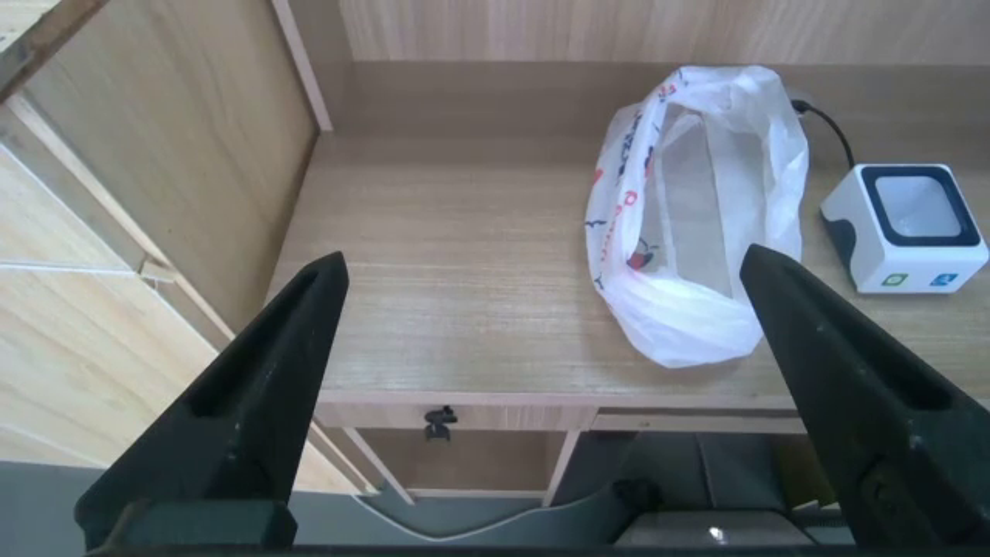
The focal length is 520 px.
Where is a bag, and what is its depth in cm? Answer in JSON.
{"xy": [696, 201], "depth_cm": 54.7}
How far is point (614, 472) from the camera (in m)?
1.08
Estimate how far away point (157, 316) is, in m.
0.42
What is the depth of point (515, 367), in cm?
44.4
